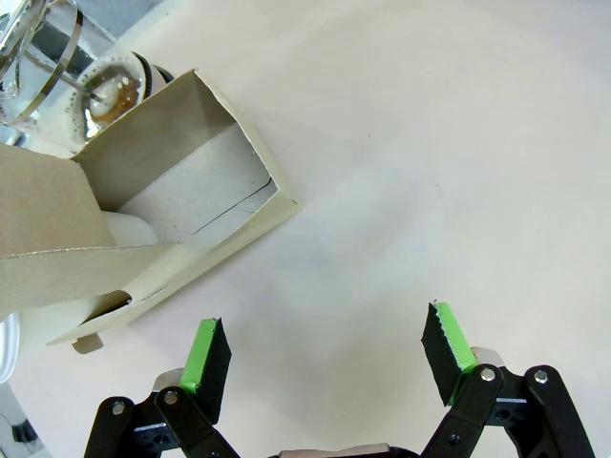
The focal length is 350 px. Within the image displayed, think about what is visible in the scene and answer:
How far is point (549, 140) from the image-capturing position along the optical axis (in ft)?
0.721

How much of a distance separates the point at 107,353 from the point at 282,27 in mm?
324

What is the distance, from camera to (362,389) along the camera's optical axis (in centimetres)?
23.2

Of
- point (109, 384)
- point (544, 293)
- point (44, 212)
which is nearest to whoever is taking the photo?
point (44, 212)

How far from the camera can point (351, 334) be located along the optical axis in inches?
9.29

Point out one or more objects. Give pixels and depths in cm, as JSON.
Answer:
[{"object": "pot", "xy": [106, 88], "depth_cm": 16.6}]

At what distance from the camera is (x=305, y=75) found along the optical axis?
0.823 feet

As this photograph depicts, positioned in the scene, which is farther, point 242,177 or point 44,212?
point 242,177

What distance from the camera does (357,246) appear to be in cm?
23.9

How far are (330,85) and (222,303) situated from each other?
184 mm

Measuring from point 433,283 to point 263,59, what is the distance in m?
0.217

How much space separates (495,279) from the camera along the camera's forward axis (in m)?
0.223

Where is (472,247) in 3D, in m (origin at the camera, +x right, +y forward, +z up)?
(0.118, 0.226, -0.010)

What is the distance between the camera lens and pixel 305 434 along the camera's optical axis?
0.236m

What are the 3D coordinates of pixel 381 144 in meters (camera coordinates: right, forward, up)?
(0.055, 0.240, 0.064)

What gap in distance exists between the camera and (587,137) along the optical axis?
8.41 inches

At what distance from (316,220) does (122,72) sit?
0.535 ft

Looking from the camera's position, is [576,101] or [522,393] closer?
[522,393]
